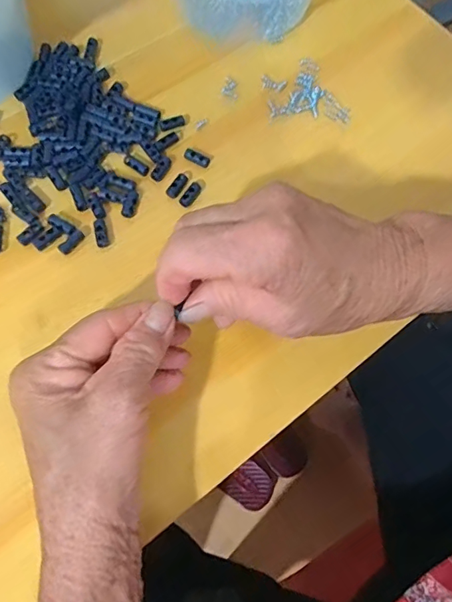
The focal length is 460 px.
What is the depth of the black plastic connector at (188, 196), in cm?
32.0
